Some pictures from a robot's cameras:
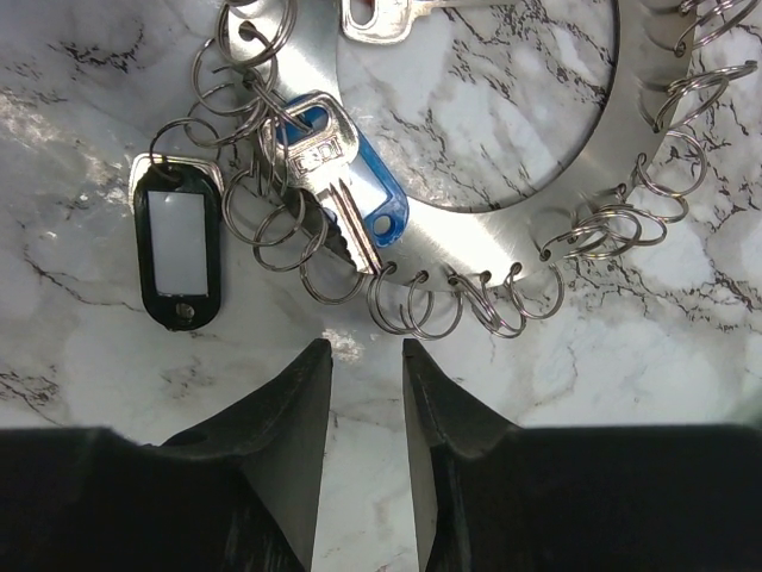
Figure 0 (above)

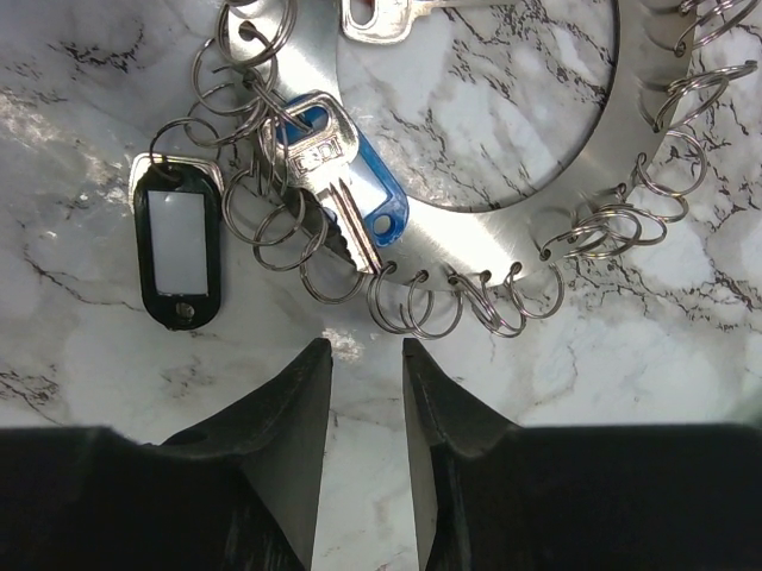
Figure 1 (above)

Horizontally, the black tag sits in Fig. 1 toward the left.
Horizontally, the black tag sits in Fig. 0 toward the left.
